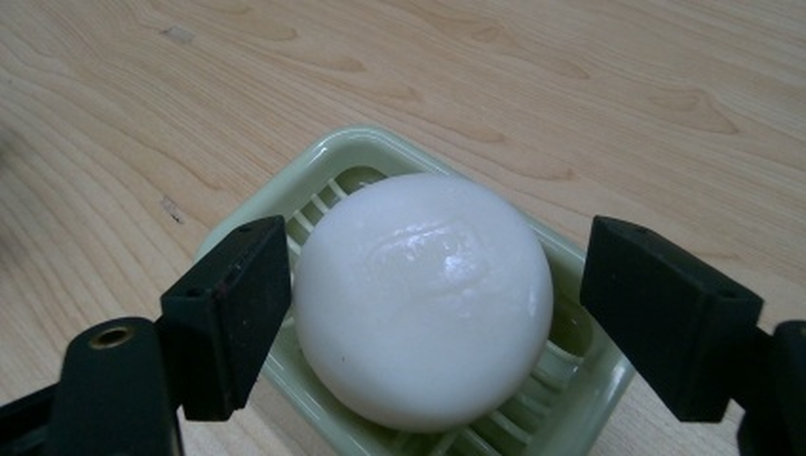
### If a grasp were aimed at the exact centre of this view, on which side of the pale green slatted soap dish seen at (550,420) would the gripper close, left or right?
left

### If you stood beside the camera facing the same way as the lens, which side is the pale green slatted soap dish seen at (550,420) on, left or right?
right

